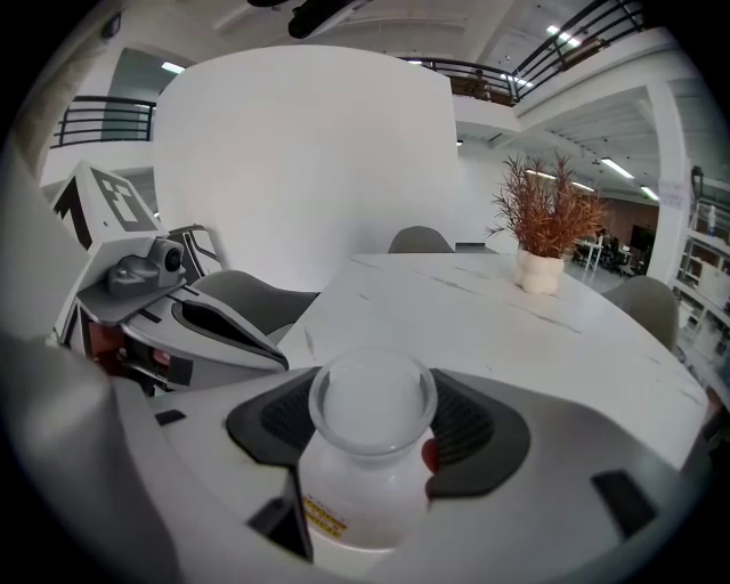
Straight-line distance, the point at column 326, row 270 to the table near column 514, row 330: 153.5 cm.
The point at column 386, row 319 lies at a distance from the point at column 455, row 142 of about 154.1 cm.
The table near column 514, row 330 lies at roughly 20.0 cm from the camera.
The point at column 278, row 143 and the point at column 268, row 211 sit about 61.7 cm from each other.
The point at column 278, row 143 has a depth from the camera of 110.8 cm.
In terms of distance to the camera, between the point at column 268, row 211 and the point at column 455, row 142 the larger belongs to the point at column 268, row 211.
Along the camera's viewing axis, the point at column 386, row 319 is 25.5 cm out.
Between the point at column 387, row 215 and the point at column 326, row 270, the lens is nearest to the point at column 387, row 215.
